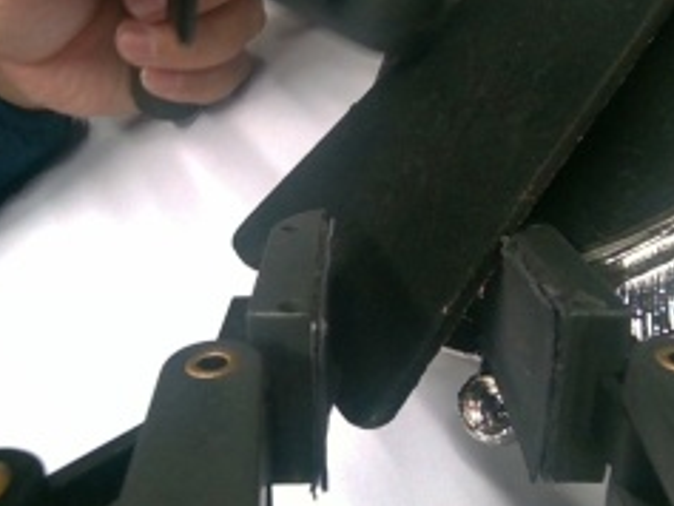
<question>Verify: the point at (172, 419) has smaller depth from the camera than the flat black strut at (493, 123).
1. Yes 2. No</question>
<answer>1.</answer>
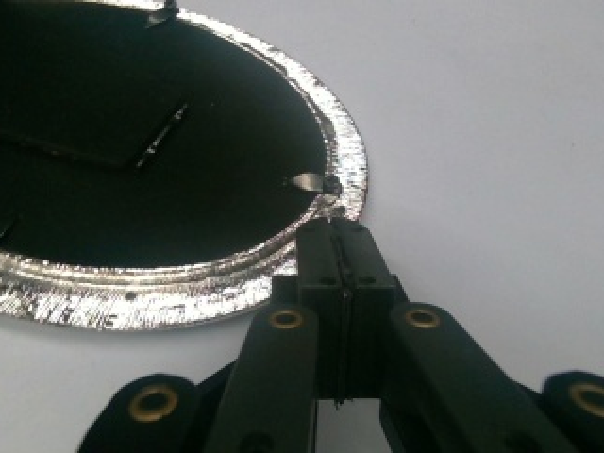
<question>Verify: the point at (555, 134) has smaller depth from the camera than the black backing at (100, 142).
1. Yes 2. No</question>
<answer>2.</answer>
